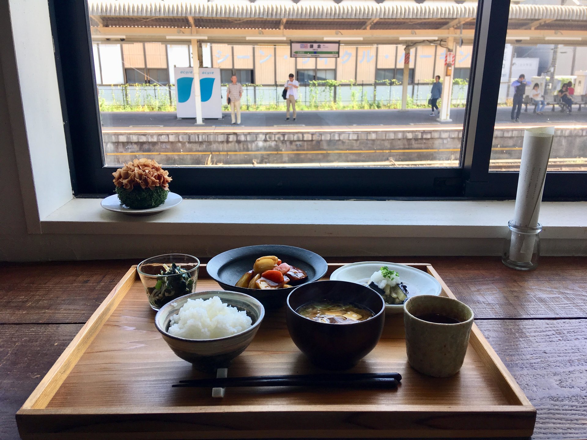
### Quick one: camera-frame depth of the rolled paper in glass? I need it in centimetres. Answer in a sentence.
It's 100.0 cm away.

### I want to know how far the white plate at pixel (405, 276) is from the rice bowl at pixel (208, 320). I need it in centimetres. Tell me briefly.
~35.3 cm

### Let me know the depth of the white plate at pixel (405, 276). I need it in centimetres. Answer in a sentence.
It's about 90.7 cm away.

